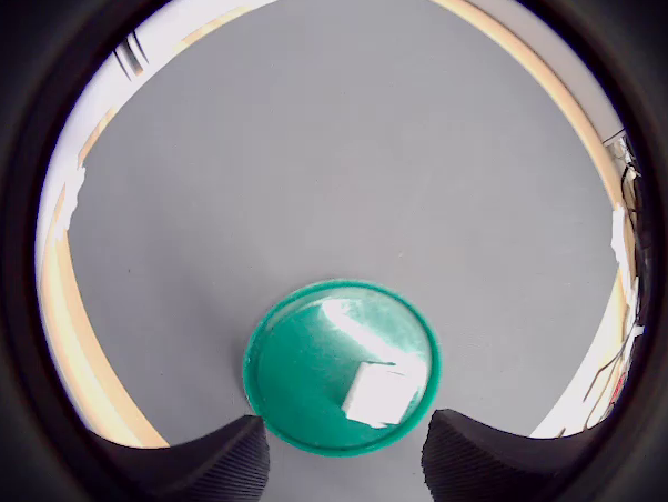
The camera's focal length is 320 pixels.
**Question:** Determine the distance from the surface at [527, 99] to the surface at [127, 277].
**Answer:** 289 millimeters

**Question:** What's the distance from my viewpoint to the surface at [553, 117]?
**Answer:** 153 millimeters

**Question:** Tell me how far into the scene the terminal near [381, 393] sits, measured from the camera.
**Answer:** 117 millimeters

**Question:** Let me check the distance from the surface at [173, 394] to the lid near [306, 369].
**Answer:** 79 millimeters

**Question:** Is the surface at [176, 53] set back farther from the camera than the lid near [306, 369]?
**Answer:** yes

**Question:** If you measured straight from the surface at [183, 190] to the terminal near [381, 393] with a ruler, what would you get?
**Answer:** 131 millimeters

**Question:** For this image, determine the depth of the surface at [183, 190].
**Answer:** 135 millimeters

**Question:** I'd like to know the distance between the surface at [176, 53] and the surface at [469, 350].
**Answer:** 288 millimeters

